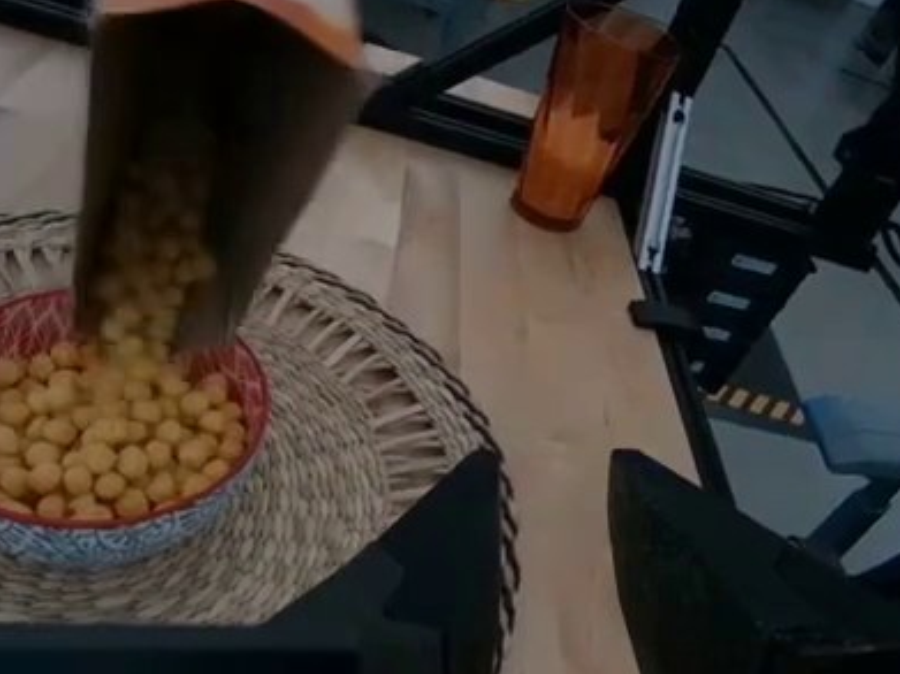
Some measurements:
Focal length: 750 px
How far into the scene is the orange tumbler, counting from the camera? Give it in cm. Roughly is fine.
I'd say 52 centimetres.
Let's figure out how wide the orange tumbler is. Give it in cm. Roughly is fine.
I'd estimate 7 centimetres.
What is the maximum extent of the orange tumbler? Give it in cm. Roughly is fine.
I'd guess 17 centimetres.
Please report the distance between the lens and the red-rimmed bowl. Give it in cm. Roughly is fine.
Depth: 29 centimetres.
